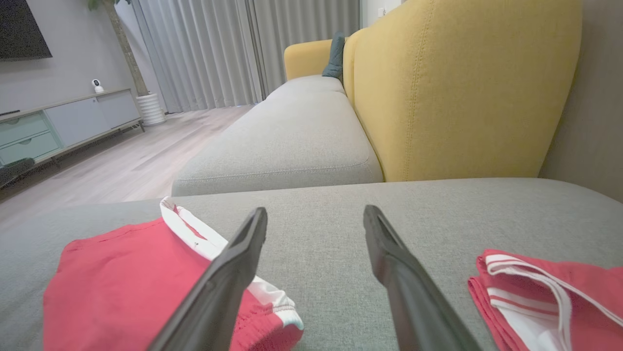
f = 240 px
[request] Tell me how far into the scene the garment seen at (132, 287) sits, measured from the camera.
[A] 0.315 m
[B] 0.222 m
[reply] B
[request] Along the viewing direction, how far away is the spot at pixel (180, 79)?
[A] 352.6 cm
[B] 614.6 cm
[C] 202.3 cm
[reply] A
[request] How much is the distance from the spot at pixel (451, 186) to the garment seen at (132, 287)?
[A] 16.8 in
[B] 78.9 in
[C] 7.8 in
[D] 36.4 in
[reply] A
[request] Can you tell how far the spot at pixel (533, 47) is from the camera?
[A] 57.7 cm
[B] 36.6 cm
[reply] B
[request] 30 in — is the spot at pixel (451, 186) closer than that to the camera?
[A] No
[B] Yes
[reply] B
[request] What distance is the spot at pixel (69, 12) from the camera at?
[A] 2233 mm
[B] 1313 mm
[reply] A
